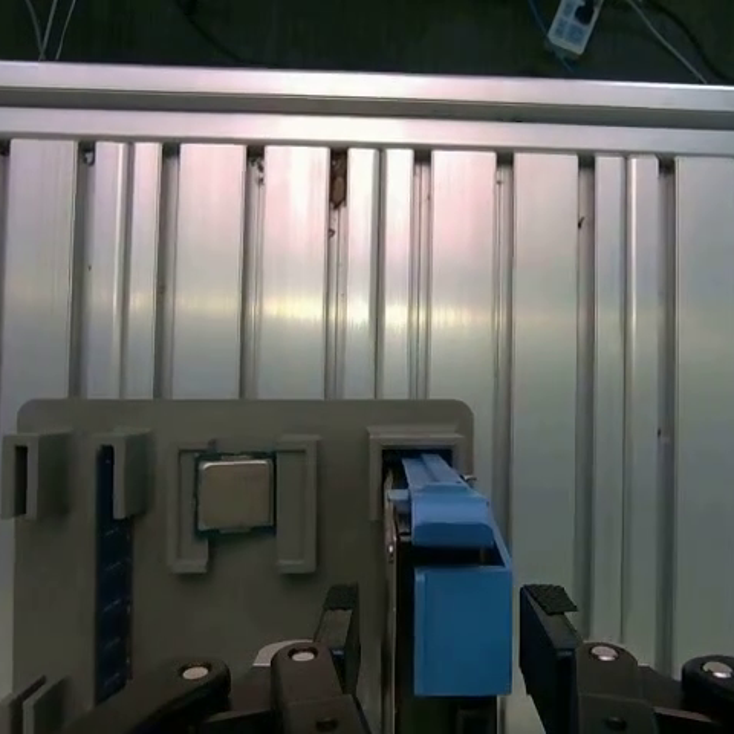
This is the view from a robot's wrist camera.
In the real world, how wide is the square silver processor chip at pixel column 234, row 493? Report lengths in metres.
0.032 metres

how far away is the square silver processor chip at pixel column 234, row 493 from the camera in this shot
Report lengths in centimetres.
Around 26.5 centimetres.

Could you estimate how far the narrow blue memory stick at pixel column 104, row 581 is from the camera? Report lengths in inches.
9.8 inches, roughly.

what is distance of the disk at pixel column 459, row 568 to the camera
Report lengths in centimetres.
Somewhere near 12.7 centimetres.

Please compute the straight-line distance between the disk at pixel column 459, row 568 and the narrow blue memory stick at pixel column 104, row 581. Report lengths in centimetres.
Approximately 18.8 centimetres.

